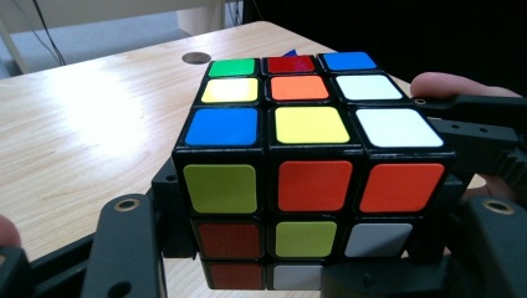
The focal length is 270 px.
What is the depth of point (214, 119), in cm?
6.6
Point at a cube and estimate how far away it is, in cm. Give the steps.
Pixel: (311, 168)
Opposite edges: (178, 180), (451, 163)
Span in pixels = sqrt((451 - 178)^2 + (180 - 163)^2) = 274 px
Physical span ≈ 6.0 cm
Distance from the camera = focal length * physical span / span in pixels = 270 * 6.0 / 274 = 5.9 cm
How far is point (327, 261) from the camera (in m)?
0.076
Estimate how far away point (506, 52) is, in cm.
79.3
